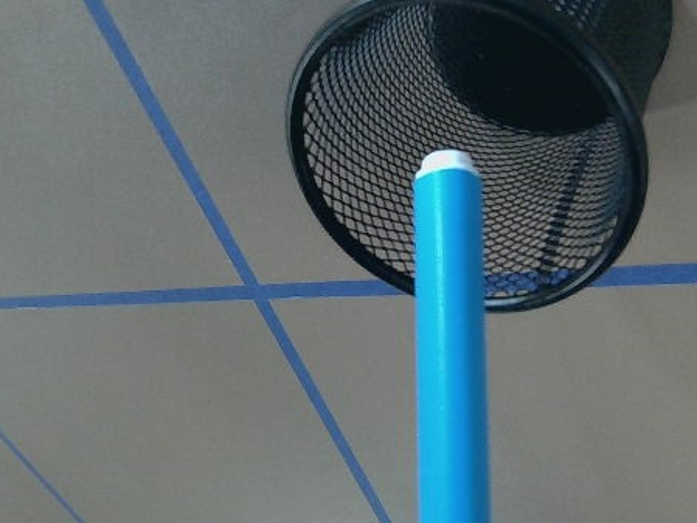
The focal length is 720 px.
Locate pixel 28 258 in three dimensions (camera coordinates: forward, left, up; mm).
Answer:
(471, 204, 2)

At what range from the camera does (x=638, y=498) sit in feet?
1.209

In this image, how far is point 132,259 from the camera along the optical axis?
1.398ft

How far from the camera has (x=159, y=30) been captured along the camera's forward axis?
0.313m

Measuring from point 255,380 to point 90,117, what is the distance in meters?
0.185

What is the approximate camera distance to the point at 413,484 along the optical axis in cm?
45.1

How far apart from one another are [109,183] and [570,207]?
0.870ft

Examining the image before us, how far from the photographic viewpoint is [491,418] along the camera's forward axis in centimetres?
37.9

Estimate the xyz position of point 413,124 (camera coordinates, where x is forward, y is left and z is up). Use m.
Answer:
(0.244, -0.022, 0.047)

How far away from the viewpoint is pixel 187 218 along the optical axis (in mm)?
382

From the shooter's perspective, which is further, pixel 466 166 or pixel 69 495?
pixel 69 495

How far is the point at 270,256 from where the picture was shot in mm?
373

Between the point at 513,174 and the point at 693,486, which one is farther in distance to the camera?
the point at 693,486

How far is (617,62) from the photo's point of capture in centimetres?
16.3

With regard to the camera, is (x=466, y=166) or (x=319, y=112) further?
(x=319, y=112)

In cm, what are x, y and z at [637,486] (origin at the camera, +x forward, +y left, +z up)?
(36.3, -15.0, -11.7)

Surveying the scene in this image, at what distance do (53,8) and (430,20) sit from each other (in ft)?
0.598

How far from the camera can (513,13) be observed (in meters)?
0.146

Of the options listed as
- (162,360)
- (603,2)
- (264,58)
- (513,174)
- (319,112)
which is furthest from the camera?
(162,360)

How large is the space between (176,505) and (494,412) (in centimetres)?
36.3

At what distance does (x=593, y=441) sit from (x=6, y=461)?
60.5cm

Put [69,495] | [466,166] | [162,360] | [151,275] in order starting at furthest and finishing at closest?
[69,495] > [162,360] > [151,275] > [466,166]

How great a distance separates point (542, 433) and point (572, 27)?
270mm
